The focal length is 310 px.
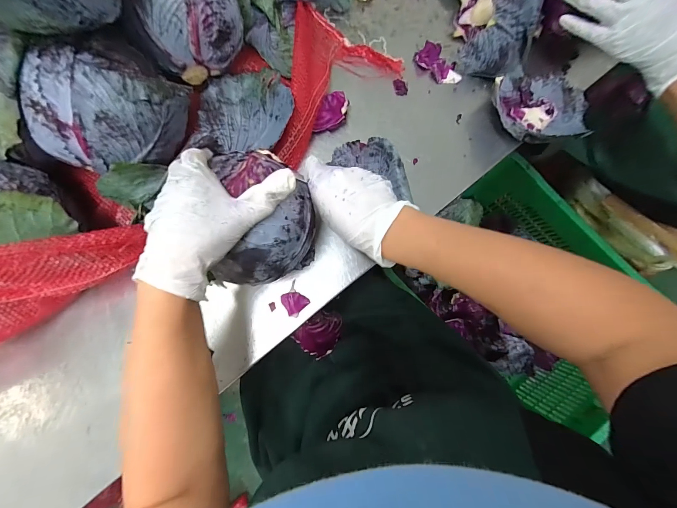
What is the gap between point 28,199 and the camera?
0.330 m

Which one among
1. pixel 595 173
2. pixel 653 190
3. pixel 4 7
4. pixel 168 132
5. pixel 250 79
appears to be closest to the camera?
pixel 4 7

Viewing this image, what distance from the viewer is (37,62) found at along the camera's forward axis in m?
0.303

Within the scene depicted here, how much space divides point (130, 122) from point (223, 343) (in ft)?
0.933

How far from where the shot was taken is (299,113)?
1.348 feet

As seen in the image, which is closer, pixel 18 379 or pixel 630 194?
pixel 18 379

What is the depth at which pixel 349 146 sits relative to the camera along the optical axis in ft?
1.406

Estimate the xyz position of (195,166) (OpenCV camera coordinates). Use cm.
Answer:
(-13.2, -8.1, 28.3)

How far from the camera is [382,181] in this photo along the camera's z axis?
0.319 metres

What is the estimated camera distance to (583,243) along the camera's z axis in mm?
697

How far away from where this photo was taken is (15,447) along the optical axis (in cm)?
37.9

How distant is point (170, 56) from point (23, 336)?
0.404 metres

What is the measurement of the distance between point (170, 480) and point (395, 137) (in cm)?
47.1

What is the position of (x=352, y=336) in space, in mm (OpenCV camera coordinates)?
(23, 133, 494)

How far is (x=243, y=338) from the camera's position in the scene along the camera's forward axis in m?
0.411

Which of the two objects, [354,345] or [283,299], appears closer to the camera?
[283,299]

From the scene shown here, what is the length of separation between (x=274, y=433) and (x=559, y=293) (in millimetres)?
437

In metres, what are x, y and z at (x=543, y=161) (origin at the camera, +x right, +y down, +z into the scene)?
(0.634, -0.285, 0.947)

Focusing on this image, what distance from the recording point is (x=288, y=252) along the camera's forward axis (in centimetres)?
32.5

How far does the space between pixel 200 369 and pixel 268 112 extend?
344mm

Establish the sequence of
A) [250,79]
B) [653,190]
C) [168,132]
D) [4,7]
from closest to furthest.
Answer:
[4,7] < [168,132] < [250,79] < [653,190]

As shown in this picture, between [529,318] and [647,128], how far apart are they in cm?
47.9

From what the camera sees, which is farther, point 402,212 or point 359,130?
point 359,130
